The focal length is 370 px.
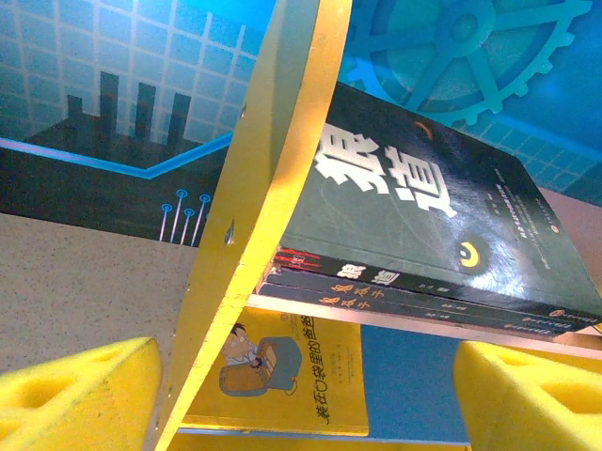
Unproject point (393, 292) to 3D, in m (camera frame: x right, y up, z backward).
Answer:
(0.046, -0.033, -0.180)

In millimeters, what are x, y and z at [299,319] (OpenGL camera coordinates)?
(-2, -120, -464)

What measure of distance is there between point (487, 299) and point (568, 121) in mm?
500

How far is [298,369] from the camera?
0.427 meters

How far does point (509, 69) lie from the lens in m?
0.472

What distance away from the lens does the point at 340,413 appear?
0.413 m

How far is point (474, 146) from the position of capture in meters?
0.282

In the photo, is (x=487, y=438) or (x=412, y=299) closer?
(x=487, y=438)

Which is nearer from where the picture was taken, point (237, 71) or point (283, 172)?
point (283, 172)

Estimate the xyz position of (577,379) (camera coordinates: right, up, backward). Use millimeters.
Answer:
(53, -29, -69)

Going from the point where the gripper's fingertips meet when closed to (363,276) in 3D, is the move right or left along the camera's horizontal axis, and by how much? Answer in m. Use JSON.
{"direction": "right", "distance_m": 0.028}

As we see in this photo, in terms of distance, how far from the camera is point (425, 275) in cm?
17.3

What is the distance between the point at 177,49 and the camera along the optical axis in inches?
16.64

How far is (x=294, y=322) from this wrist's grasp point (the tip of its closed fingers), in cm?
37.8

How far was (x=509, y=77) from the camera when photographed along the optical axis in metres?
0.481

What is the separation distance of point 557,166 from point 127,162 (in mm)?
685

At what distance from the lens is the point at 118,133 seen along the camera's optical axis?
1.633 ft

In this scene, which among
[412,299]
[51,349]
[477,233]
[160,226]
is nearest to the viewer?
[412,299]

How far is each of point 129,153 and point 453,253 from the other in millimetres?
479

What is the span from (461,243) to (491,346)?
0.124 meters

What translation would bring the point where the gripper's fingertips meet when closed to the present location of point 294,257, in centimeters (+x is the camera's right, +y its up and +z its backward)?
(-0.4, 2.0, -6.3)

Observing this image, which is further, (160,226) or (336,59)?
(160,226)

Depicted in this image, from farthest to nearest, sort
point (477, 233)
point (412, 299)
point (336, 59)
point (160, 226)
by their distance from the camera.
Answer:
point (160, 226) > point (477, 233) > point (412, 299) > point (336, 59)

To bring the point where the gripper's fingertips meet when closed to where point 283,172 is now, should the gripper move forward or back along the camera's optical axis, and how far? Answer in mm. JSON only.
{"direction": "forward", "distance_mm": 38}

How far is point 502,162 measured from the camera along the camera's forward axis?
0.285 meters

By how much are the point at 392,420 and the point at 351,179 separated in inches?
14.66

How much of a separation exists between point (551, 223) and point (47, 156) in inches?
23.73
